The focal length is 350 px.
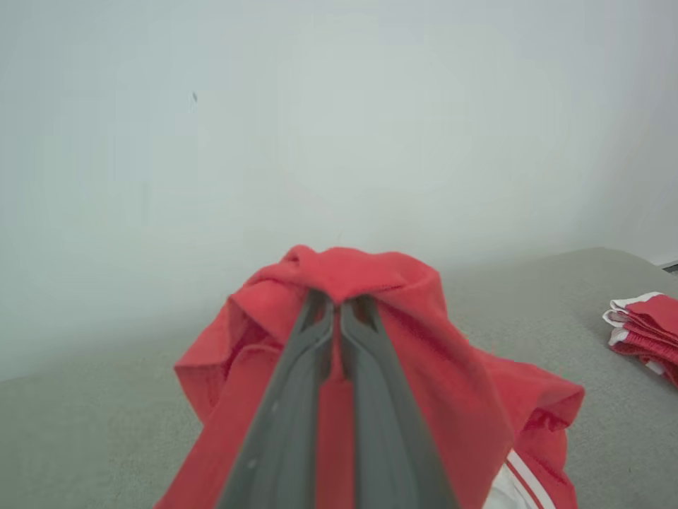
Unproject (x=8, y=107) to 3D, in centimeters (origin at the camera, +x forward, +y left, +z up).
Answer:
(32.6, 33.7, 15.0)

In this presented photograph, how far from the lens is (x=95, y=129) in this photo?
14.29 inches

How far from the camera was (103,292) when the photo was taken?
46.0 centimetres

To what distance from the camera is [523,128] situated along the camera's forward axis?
56.8cm

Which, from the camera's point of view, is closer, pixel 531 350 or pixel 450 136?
pixel 531 350

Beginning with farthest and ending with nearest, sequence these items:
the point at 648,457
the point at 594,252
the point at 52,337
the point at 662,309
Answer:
the point at 594,252, the point at 52,337, the point at 662,309, the point at 648,457

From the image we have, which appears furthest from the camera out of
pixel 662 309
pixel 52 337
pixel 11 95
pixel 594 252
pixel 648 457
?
pixel 594 252

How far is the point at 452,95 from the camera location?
493 millimetres

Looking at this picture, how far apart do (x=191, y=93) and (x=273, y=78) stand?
0.096 m

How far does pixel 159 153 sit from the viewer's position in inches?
15.62

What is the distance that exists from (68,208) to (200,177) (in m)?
0.154

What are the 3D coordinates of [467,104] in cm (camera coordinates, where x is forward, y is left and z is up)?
(50.9, -19.0, 22.3)

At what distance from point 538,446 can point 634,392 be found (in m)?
0.174

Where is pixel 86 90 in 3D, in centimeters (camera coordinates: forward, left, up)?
(34.3, 26.5, 17.2)

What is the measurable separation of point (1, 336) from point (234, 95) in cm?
44.8

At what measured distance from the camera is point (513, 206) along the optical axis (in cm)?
65.5

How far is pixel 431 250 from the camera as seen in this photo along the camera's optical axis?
64.1 cm

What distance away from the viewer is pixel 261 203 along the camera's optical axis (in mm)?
474

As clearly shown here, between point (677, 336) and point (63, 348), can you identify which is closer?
point (677, 336)

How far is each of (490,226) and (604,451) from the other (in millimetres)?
436

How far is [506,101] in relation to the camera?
20.91 inches

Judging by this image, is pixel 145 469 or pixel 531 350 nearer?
pixel 145 469

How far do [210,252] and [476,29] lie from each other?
478mm
